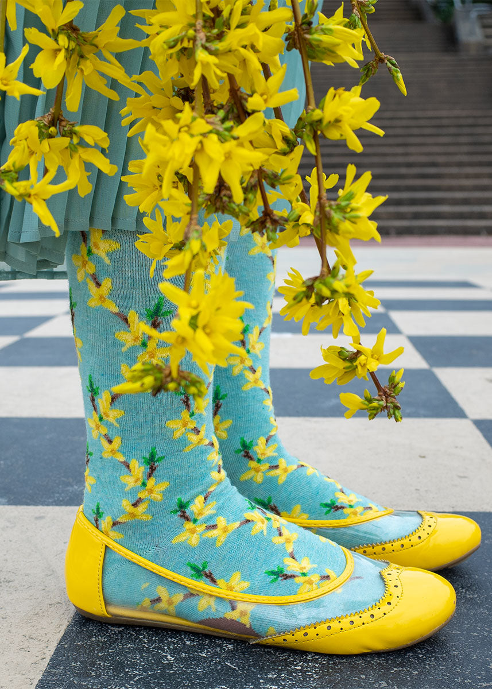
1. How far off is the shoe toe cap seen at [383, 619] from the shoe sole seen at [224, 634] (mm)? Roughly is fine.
99 millimetres
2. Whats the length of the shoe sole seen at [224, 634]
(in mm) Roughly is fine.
233 millimetres
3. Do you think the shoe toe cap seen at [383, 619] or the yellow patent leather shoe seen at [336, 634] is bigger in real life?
The yellow patent leather shoe
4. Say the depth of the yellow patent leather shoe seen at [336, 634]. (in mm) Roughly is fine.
650 millimetres
